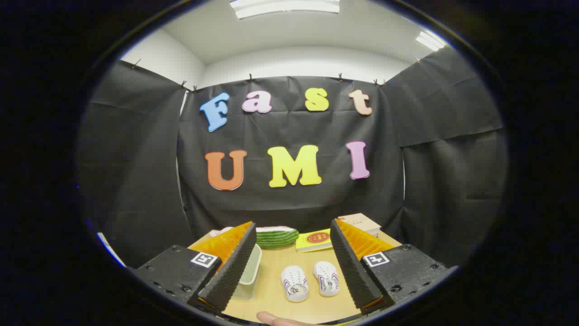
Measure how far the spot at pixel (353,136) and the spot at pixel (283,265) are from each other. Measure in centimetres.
107.8 cm
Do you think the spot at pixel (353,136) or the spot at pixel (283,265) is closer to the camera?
The spot at pixel (283,265)
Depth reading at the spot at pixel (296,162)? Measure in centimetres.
101.3 cm
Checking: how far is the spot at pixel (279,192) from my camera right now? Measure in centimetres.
98.1 cm
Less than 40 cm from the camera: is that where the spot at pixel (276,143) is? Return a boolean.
False
